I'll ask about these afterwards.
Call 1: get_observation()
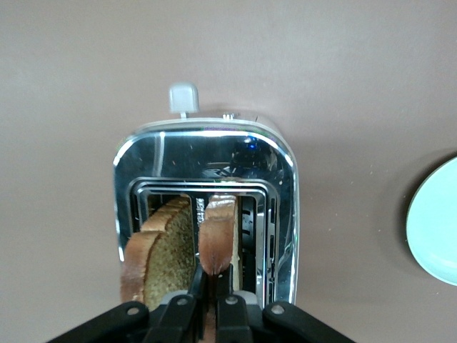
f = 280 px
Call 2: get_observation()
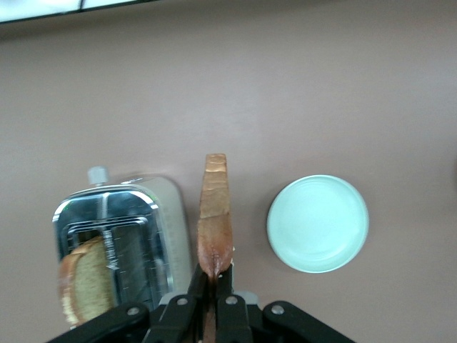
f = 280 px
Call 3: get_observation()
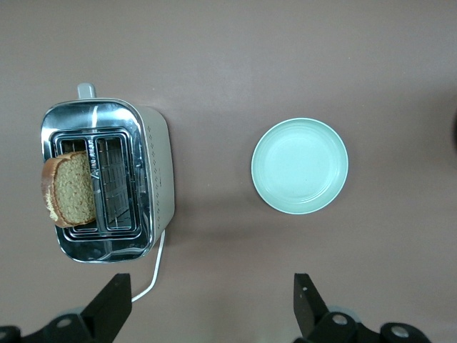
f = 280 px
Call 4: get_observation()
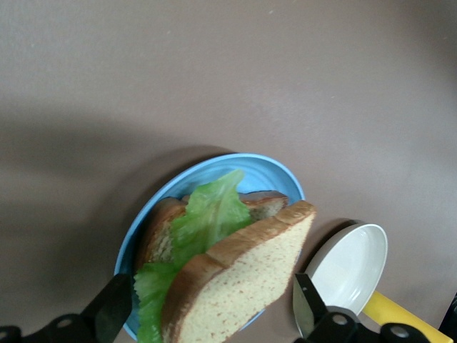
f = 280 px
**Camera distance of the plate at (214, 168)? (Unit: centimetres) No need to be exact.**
23 cm

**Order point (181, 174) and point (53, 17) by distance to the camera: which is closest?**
point (53, 17)

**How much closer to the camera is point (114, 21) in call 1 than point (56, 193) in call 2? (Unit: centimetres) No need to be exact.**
20 cm

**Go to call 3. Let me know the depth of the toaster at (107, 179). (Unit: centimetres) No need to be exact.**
42 cm

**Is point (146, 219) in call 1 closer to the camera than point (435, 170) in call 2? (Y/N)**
Y

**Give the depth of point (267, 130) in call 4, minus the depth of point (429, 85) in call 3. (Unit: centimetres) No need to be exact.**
-30 cm

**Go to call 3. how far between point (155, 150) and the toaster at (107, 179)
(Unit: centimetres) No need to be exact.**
9 cm

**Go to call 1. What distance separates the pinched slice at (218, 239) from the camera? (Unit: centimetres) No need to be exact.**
15 cm

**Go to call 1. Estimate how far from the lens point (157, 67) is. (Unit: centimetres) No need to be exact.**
37 cm

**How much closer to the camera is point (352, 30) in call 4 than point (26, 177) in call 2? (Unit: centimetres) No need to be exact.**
27 cm

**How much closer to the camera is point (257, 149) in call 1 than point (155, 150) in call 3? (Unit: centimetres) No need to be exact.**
25 cm

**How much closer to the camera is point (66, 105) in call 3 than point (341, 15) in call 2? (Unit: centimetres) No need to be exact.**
15 cm

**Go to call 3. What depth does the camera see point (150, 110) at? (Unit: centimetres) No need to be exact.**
51 cm

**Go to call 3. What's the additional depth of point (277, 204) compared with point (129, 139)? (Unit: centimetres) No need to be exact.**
19 cm

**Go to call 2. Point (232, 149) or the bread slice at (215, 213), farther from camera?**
point (232, 149)

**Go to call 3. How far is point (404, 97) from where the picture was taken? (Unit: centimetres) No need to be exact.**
57 cm

